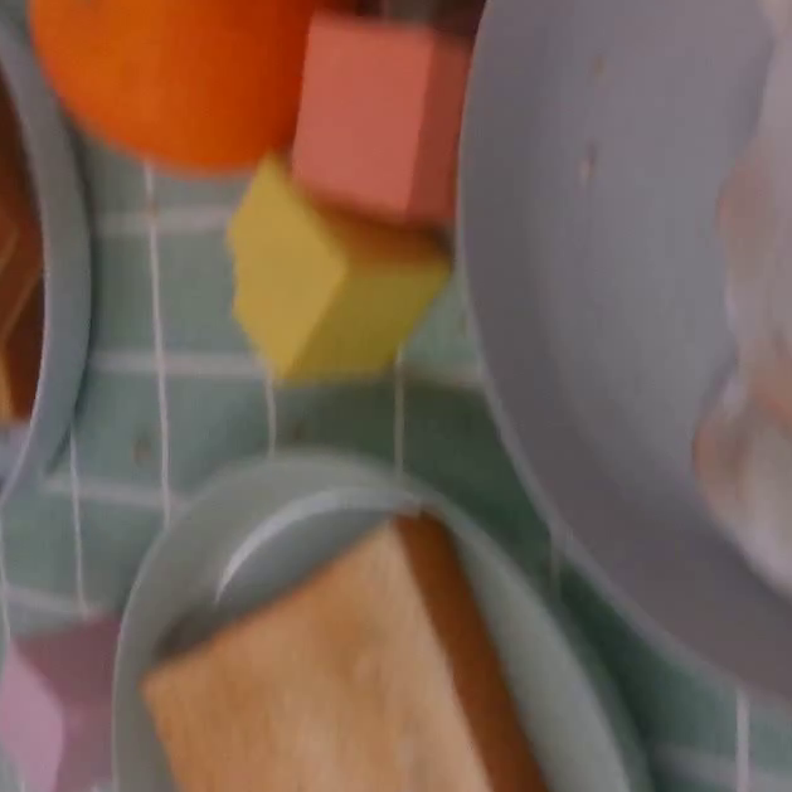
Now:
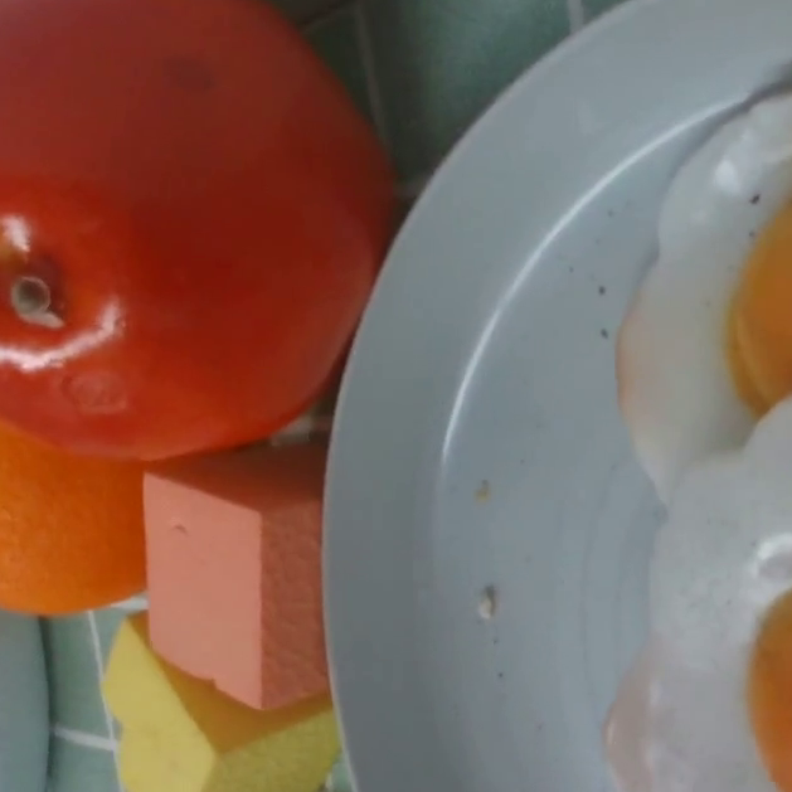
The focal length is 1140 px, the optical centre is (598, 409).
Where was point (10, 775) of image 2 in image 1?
[54, 388]
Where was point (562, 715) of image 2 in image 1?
[654, 242]
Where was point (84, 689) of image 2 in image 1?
[132, 309]
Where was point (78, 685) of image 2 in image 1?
[131, 306]
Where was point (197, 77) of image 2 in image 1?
out of view
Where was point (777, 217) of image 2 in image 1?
out of view
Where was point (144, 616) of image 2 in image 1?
[287, 157]
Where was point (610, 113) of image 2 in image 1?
out of view
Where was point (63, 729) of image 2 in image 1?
[103, 355]
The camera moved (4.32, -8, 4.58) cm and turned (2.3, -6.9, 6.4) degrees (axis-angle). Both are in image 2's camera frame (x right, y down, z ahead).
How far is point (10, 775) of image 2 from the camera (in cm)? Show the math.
Match in image 1: (54, 388)
Lens distortion: small
Without the rotation = (54, 388) rotated by (-2.3, 6.9, -6.4) degrees = (217, 484)
Disparity in y = 484 - 775 = -291 px
Pixels from centre = 484 - 409 = 75 px
Depth = (focal length × move down - pixels from centre × move ahead) / disparity = (1140 × (-8) - 75 × 4.58) / (-291) = (-9120 - 343.5) / (-291) = -9463.5 / (-291) = 32.5 cm
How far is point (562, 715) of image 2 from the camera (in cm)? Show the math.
Match in image 1: (654, 242)
Lens distortion: small
Without the rotation = (654, 242) rotated by (-2.3, 6.9, -6.4) degrees = (776, 274)
Disparity in y = 274 - 715 = -441 px
Pixels from centre = 274 - 409 = -135 px
Depth = (focal length × move down - pixels from centre × move ahead) / disparity = (1140 × (-8) - (-135) × 4.58) / (-441) = (-9120 - (-618.3)) / (-441) = -8501.7 / (-441) = 19.3 cm
